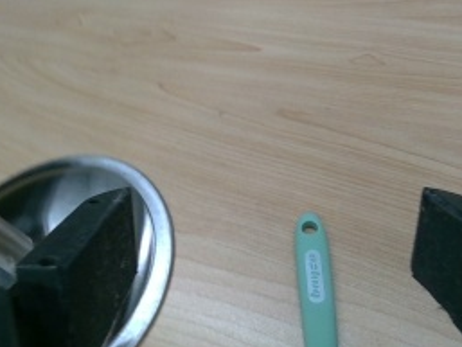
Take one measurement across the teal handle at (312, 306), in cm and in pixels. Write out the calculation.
True size ≈ 1.3 cm
Edge pixels: (300, 308), (332, 305)
Size in pixels = √((332 - 300)² + (308 - 305)²) = 32 px
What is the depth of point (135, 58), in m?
0.298
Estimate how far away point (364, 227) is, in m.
0.187
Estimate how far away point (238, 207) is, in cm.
20.7
